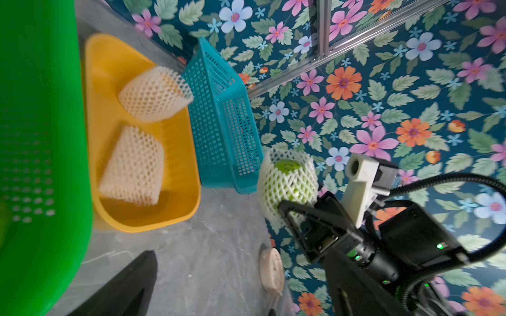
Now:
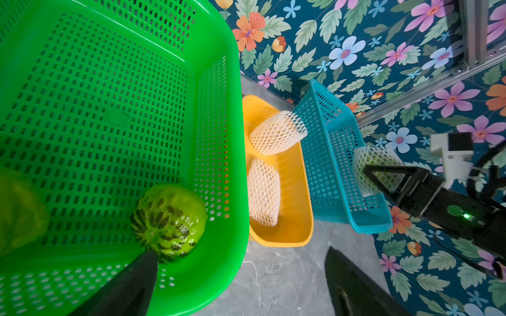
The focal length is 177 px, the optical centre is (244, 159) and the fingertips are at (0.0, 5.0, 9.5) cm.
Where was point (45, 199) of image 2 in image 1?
out of view
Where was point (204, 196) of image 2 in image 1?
[11, 188]
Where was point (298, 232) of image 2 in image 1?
[185, 205]
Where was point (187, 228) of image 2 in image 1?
out of view
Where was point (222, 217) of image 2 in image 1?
[44, 215]
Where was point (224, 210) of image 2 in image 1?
[46, 205]
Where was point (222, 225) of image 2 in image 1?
[42, 229]
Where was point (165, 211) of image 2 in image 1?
out of view
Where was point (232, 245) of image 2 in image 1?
[59, 256]
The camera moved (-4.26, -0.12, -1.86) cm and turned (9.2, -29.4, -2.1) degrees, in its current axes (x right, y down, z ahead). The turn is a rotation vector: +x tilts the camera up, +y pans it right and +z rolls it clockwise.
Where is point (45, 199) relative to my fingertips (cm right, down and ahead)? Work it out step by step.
Match in image 1: out of view, so can't triangulate
Estimated depth ≈ 16.7 cm
Right of the camera ≈ -18.8 cm
Down from the camera ≈ 3.6 cm
From the fingertips = (right, down, depth) - fingertips = (-18.8, 3.6, 16.7) - (0.0, 5.0, 9.5) = (-18.8, -1.4, 7.2) cm
Is that point where the fingertips would close? no
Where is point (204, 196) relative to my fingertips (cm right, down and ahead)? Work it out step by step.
Match in image 1: (11, 188)
Lens distortion: small
With the camera's turn undone = (11, 188) rotated by (-9.2, 29.4, 2.1) degrees = (164, 198)
Shift in x = 164 - 204 = -40 px
Pixels from centre = 164 - 244 = -80 px
Depth = (focal length · move right - pixels from centre · move ahead) / shift = (177 · (-4.26) - (-80) · (-1.86)) / (-40) = (-754.02 - 148.8) / (-40) = -902.82 / (-40) = 22.6 cm
Right of the camera ≈ -5.1 cm
Down from the camera ≈ 4.5 cm
From the fingertips = (right, down, depth) - fingertips = (-5.1, 4.5, 22.6) - (0.0, 5.0, 9.5) = (-5.1, -0.5, 13.1) cm
Is that point where the fingertips would close? no
